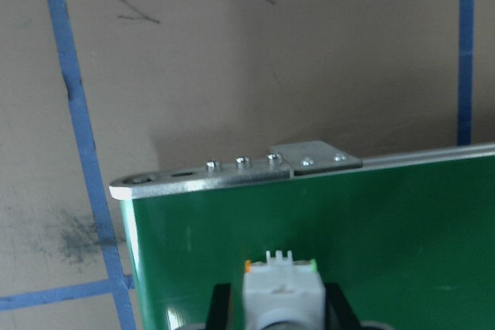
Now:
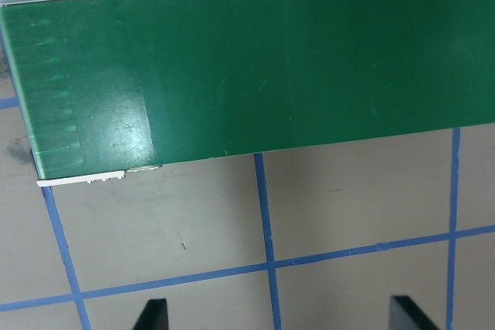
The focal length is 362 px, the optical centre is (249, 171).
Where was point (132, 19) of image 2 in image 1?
[359, 209]
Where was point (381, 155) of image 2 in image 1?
out of view
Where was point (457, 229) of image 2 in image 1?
out of view
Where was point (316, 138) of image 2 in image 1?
out of view
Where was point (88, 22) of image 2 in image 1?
[283, 216]
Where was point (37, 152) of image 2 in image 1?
out of view
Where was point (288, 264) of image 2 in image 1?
out of view
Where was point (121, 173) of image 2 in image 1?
out of view
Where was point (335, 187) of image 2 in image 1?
out of view
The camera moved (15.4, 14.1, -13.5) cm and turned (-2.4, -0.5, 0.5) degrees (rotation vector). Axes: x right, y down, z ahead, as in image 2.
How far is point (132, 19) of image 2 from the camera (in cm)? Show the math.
In image 1: (359, 209)
Lens distortion: small
With the camera's turn undone = (359, 209) rotated by (2.4, 0.5, -0.5) degrees = (362, 193)
Parallax in x = 362 − 132 = 230 px
Pixels from centre = 362 − 249 = 113 px
Depth = (focal length × move right − pixels from centre × move ahead) / parallax = (362 × 15.4 − 113 × (-13.5)) / 230 = (5574.8 − (-1525.5)) / 230 = 7100.3 / 230 = 30.9 cm
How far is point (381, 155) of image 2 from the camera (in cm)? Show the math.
In image 1: out of view, so can't triangulate
Depth ≈ 43.6 cm
